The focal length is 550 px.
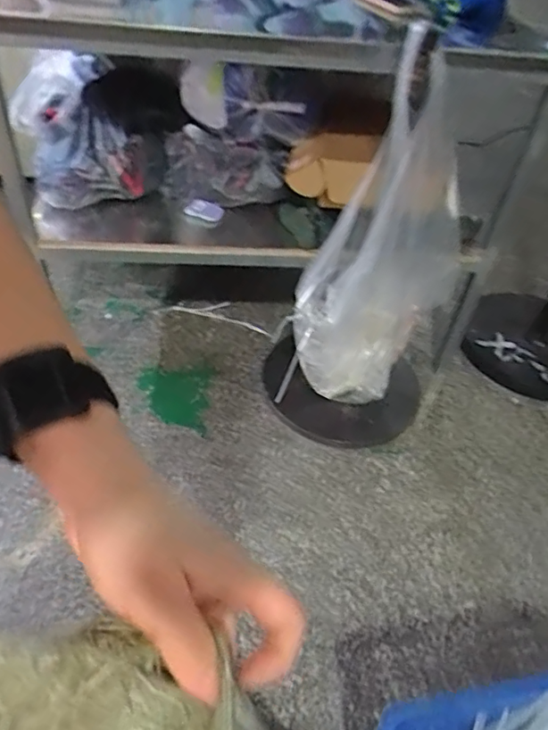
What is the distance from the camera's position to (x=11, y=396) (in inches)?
9.58

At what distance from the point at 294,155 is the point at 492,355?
2.422 ft

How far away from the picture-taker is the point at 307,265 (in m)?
1.13

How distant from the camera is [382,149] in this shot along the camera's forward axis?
1.07m

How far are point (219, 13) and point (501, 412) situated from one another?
1.25 m

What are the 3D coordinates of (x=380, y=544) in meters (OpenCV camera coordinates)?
(0.211, 0.356, 1.085)

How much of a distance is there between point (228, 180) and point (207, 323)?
0.44 meters

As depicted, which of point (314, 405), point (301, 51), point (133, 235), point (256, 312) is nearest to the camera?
point (301, 51)

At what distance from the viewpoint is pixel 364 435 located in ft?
4.48

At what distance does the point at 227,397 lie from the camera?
1331 millimetres

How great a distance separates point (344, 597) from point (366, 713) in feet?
0.60

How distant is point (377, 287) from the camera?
114.5cm

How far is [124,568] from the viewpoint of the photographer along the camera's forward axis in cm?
22.2

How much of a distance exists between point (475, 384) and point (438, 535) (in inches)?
18.21

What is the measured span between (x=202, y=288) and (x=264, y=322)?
1.043ft

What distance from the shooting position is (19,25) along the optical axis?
2.741 feet

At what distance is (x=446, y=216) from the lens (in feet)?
3.60

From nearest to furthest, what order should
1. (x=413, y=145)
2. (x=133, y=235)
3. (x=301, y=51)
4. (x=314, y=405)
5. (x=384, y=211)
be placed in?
(x=301, y=51)
(x=413, y=145)
(x=384, y=211)
(x=133, y=235)
(x=314, y=405)

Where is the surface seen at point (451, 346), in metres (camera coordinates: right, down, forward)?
(0.490, -0.051, 1.516)

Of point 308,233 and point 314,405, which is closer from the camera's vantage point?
point 308,233

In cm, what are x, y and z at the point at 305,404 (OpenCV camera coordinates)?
(8.2, 10.3, 141.4)

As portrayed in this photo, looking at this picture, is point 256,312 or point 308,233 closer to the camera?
point 308,233

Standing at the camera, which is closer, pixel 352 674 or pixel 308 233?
pixel 352 674
